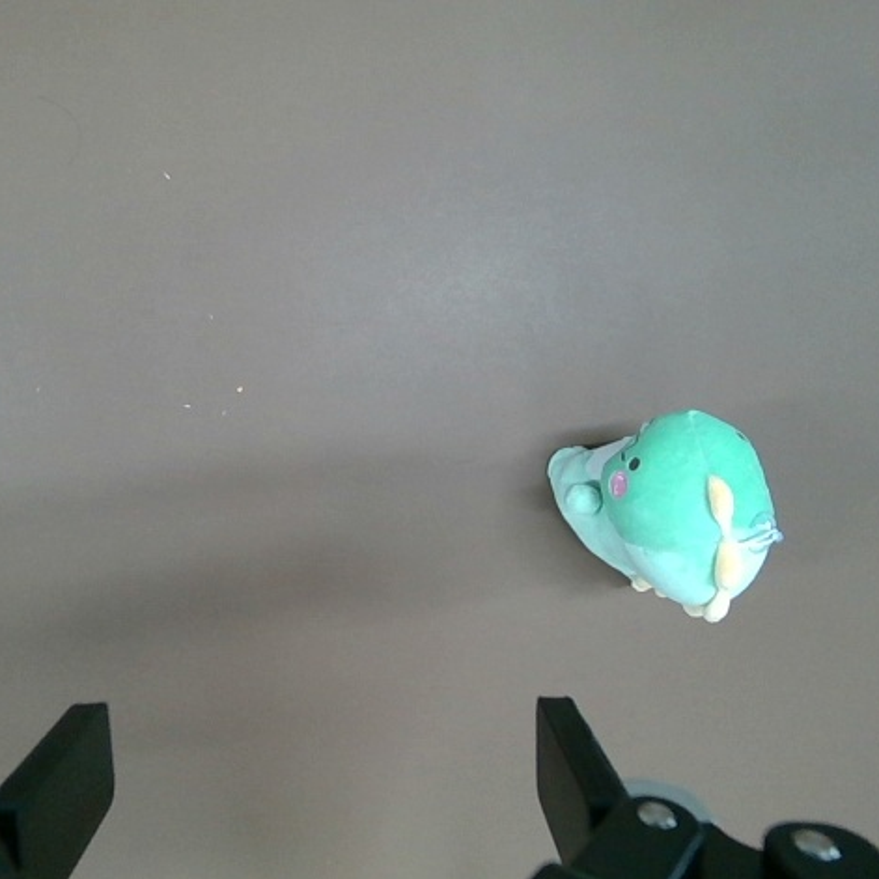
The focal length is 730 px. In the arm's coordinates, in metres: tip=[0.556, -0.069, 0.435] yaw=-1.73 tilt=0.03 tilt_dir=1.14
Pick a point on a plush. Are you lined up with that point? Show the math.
Plush: at (669, 502)
Where the gripper would land: (371, 466)
Gap right in the picture ~ 0.179 m
Gap up in the picture ~ -0.002 m
Picture right, in the arm's axes = (cos(yaw), sin(yaw)) = (cos(-1.73), sin(-1.73)) = (-0.159, -0.987)
Picture up, in the arm's axes = (-sin(yaw), cos(yaw)) = (0.987, -0.159)
Move = gap right * picture right + gap up * picture up = 0.179 * (-0.159, -0.987) + (-0.002) * (0.987, -0.159) = (-0.030, -0.176) m
Goal = tip + move = (0.556, -0.069) + (-0.030, -0.176) = (0.526, -0.245) m
Distance to move = sqrt((-0.030)**2 + (-0.176)**2) = 0.179 m
Lined up (within 0.02 m)? 0.179 >= 0.02, so no
